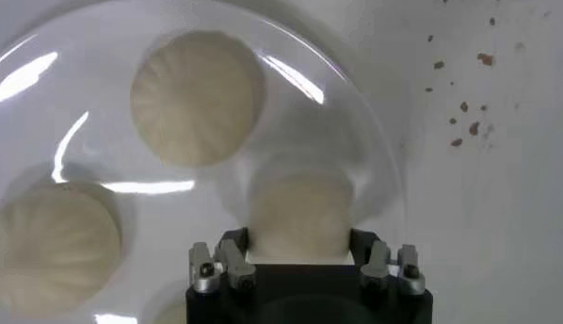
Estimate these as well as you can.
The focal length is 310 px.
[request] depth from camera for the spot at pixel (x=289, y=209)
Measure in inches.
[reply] About 8.8 in.
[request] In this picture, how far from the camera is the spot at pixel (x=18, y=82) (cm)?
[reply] About 19.7 cm.
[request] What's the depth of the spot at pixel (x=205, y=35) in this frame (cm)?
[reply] About 20.2 cm.
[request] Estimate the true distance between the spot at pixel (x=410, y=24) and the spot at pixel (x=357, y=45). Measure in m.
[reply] About 0.045 m.
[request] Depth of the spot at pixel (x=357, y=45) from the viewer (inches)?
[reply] About 9.2 in.
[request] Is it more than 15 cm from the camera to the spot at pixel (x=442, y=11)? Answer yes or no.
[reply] Yes.
